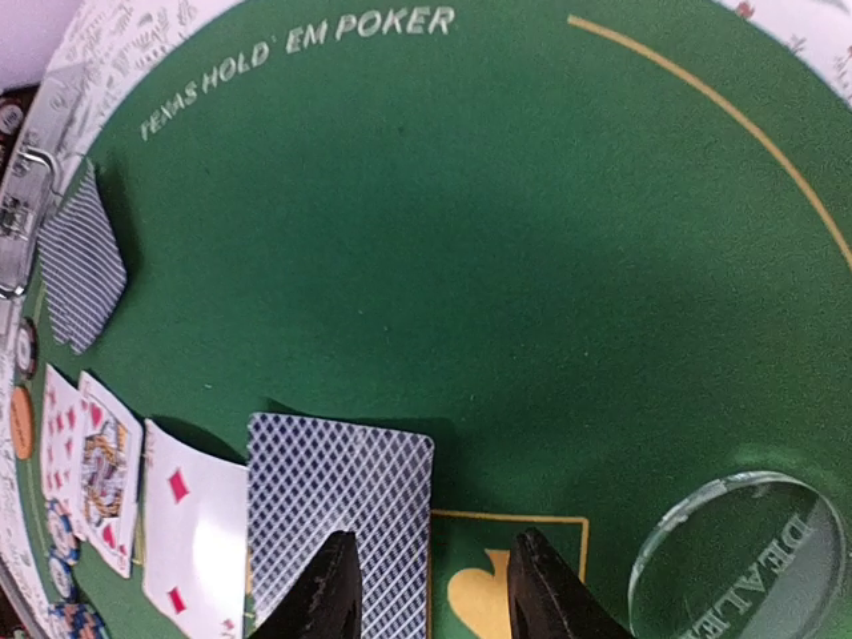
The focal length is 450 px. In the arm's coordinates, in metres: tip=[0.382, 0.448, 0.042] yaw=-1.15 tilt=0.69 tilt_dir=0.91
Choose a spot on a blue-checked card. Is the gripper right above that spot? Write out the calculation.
Blue-checked card: at (324, 478)
Where the gripper would land: (460, 527)
Offset right in the picture ≈ -0.039 m
Offset up in the picture ≈ 0.012 m
Picture right, in the arm's axes = (cos(yaw), sin(yaw)) = (cos(-1.15), sin(-1.15)) = (0.408, -0.913)
Picture up, in the arm's axes = (-sin(yaw), cos(yaw)) = (0.913, 0.408)
Move = offset right × picture right + offset up × picture up = -0.039 × (0.408, -0.913) + 0.012 × (0.913, 0.408) = (-0.005, 0.041) m
Target = tip + move = (0.382, 0.448) + (-0.005, 0.041) = (0.377, 0.489) m
Length of the move = √((-0.005)² + 0.041²) = 0.041 m
Lined up (within 0.02 m)? 0.041 ≥ 0.02, so no
